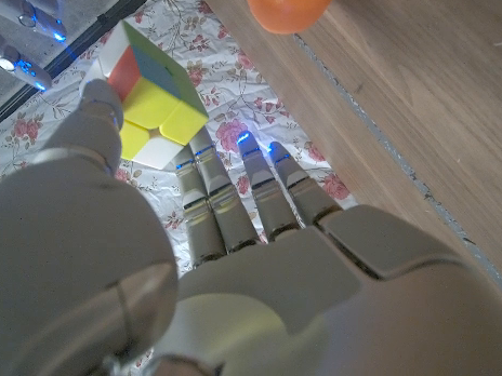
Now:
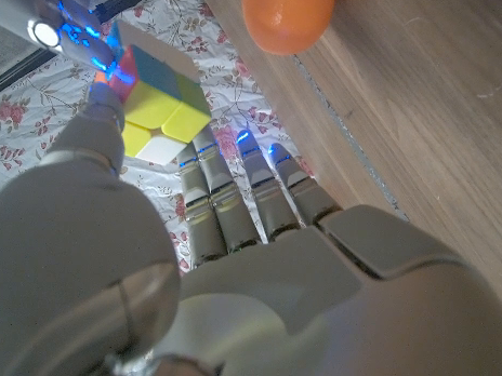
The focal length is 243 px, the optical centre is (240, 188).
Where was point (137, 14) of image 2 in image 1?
[138, 20]
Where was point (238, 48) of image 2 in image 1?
[239, 40]
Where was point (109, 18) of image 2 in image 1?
[113, 27]
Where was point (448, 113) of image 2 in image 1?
[464, 69]
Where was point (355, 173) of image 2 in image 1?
[369, 149]
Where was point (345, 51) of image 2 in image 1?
[351, 22]
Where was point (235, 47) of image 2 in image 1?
[236, 40]
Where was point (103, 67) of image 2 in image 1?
moved
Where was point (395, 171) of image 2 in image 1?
[411, 139]
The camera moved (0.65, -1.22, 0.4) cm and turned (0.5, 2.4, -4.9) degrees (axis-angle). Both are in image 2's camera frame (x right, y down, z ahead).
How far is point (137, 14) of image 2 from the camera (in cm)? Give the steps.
Same point in image 1: (138, 20)
Lens distortion: small, but non-square pixels can throw off triangulation
Estimated depth ≈ 70.1 cm
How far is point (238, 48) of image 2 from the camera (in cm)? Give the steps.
Same point in image 1: (239, 40)
Lens distortion: small, but non-square pixels can throw off triangulation
Estimated depth ≈ 58.1 cm
